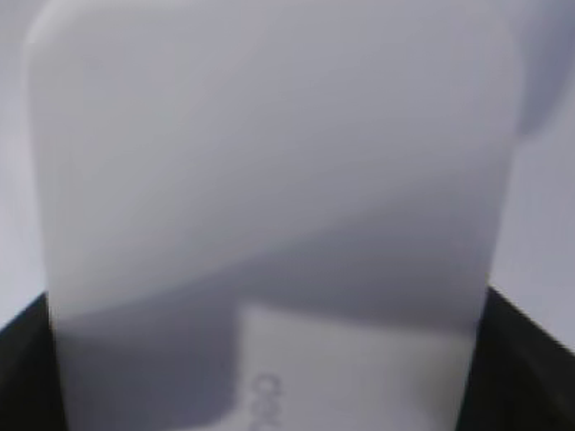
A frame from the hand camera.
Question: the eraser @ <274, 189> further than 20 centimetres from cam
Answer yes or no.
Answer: No.

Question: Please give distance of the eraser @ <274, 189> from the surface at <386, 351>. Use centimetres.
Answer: 3 centimetres.

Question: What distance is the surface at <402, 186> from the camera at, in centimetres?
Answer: 9 centimetres.

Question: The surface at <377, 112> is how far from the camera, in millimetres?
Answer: 87 millimetres.

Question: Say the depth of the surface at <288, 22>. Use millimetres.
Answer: 81 millimetres.

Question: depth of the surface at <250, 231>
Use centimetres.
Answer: 9 centimetres.

